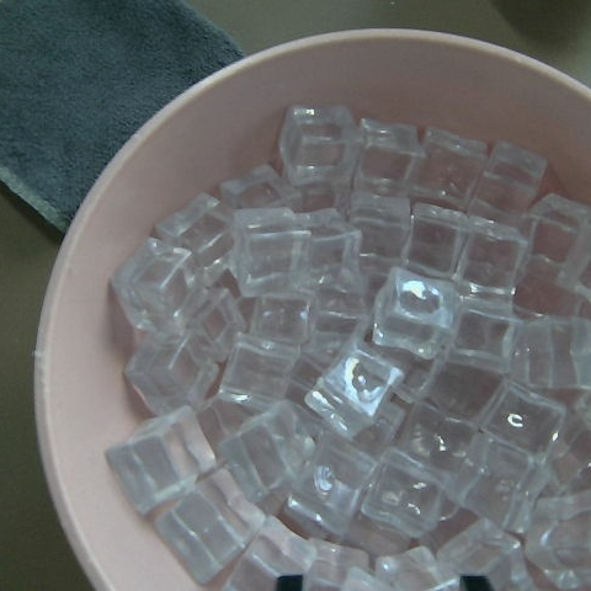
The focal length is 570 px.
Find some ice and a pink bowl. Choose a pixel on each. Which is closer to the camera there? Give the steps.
Ice: at (156, 464), depth: about 17.1 cm
Pink bowl: at (474, 89), depth: about 19.9 cm
Comparison: 17.1 < 19.9
Closer to the camera: ice
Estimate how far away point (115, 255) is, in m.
0.179
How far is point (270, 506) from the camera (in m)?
0.191
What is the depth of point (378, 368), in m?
0.200
